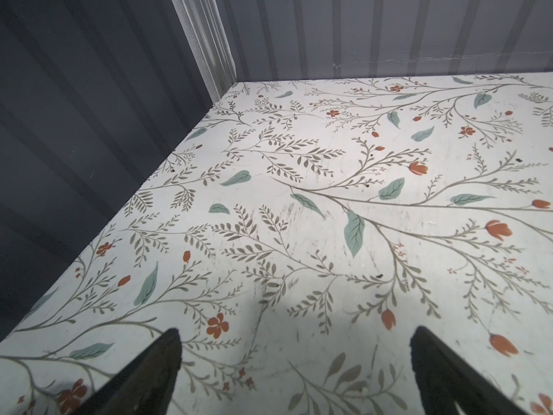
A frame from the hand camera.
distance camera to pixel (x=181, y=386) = 139 mm
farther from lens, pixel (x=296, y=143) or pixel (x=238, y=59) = Pixel (x=238, y=59)
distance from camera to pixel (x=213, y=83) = 435 mm
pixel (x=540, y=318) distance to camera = 116 mm
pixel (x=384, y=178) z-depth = 203 mm
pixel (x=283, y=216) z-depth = 201 mm
